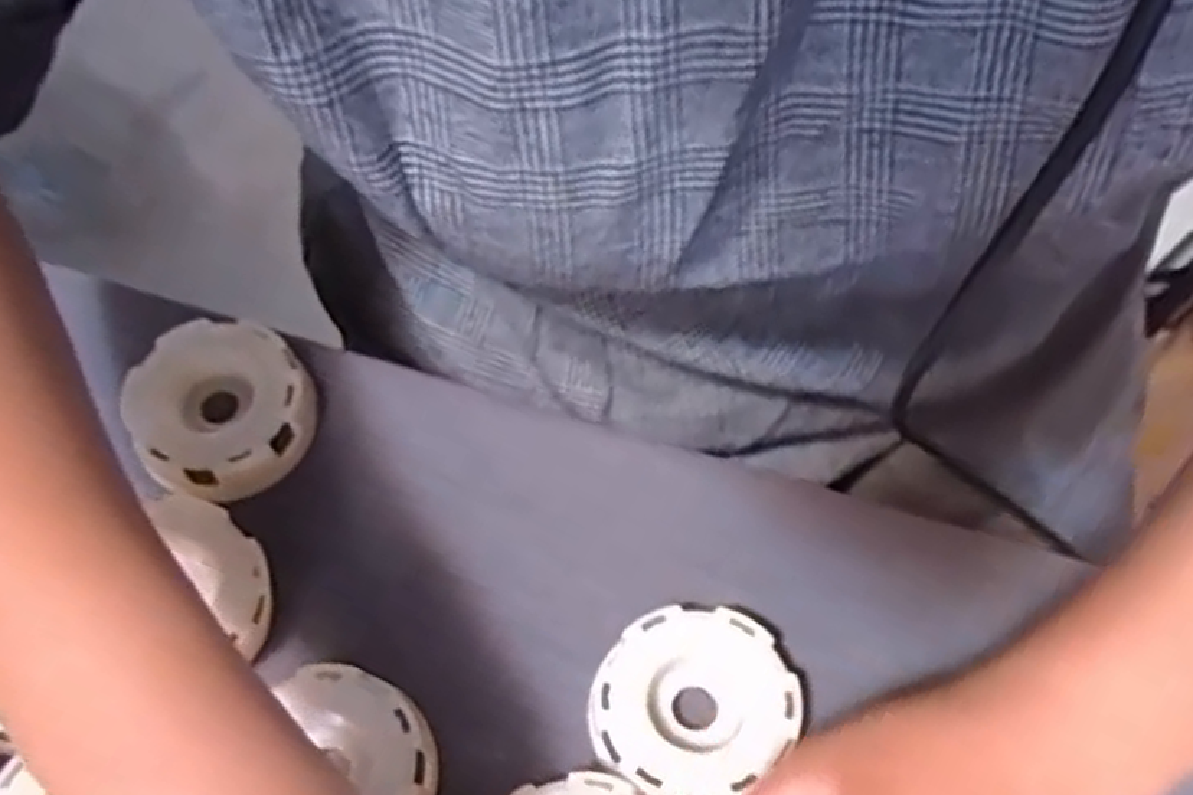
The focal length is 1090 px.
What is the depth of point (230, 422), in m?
0.39
